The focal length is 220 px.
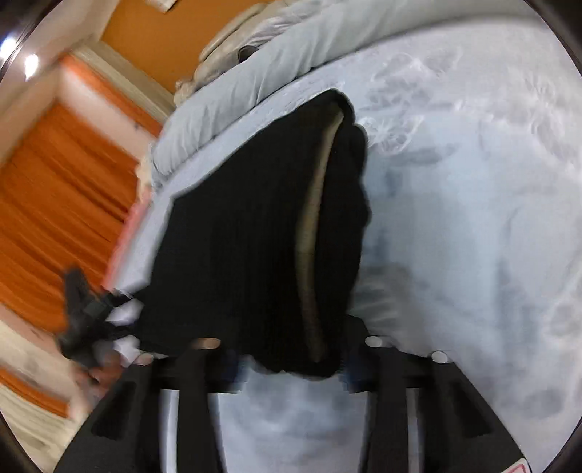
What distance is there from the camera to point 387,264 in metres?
0.113

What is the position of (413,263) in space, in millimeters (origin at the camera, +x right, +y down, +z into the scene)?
(62, 9, 103)

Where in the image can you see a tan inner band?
(317,218)

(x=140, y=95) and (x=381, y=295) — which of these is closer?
(x=381, y=295)

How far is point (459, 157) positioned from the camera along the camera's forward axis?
10.5 centimetres

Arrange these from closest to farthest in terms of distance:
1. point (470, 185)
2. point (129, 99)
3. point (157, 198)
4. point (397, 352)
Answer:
1. point (397, 352)
2. point (470, 185)
3. point (157, 198)
4. point (129, 99)

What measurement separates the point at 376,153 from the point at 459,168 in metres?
0.069

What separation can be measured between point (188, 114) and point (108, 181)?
6.089ft

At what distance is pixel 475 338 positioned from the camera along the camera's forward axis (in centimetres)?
6.6

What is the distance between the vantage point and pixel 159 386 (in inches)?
2.41

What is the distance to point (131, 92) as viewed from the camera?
1338 mm

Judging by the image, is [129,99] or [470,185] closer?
[470,185]

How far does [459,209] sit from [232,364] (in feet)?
0.436

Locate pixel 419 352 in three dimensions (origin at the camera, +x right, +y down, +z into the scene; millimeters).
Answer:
(57, 48, 81)

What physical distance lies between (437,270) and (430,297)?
0.045ft

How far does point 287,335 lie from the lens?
0.327 feet

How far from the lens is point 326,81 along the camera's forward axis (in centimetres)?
31.3

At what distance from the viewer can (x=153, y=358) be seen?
6.8cm
